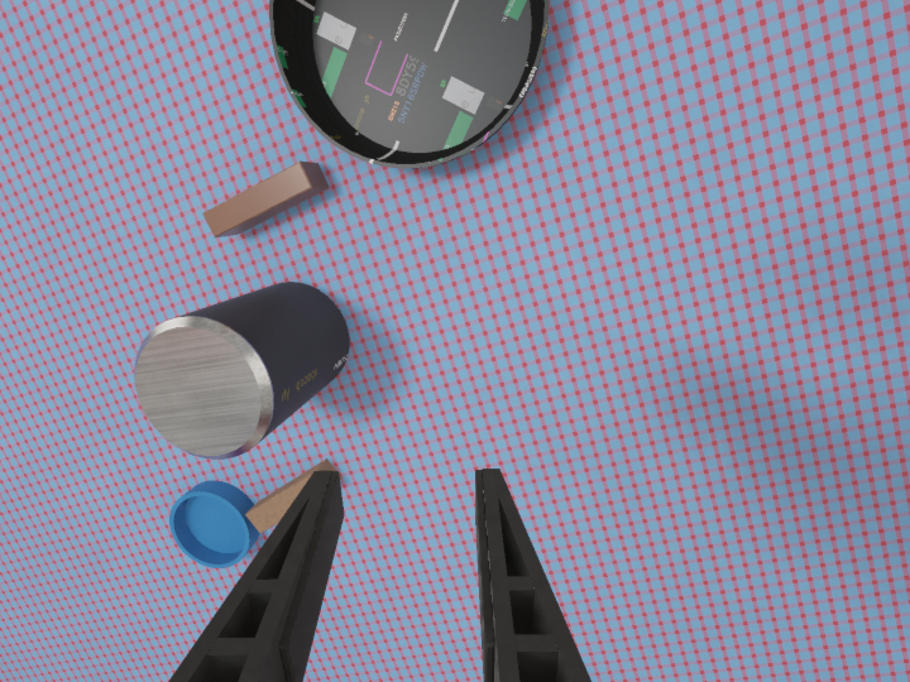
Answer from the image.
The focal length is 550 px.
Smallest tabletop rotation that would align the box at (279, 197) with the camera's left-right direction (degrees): 24
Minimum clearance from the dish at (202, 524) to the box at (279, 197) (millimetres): 185
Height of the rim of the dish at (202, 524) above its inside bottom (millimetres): 13
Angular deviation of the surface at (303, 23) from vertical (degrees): 23
